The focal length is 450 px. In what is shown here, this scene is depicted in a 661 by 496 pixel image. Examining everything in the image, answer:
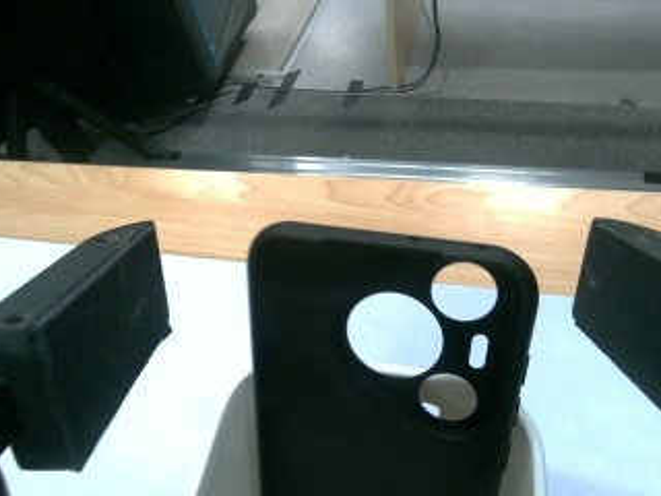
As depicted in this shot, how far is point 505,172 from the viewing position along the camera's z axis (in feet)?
3.809

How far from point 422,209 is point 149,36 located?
129.7 centimetres

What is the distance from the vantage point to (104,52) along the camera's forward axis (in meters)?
1.192

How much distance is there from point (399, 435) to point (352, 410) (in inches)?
0.61

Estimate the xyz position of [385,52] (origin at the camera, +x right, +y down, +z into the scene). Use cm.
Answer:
(19.9, -70.5, 161.2)

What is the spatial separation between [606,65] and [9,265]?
1.615m

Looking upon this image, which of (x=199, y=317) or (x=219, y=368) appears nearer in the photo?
(x=219, y=368)

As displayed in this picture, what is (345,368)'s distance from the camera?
12.8cm

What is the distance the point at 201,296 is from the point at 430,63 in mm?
1470

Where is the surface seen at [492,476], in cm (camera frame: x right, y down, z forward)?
(4.6, 6.5, 12.6)

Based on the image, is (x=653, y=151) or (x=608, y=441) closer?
(x=608, y=441)

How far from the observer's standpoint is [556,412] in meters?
0.214

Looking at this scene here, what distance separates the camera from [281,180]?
14.55 inches

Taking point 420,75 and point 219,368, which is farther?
point 420,75

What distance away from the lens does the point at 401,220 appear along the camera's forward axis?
320 millimetres

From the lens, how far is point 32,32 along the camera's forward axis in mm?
1184

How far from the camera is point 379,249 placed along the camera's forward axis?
0.113 m
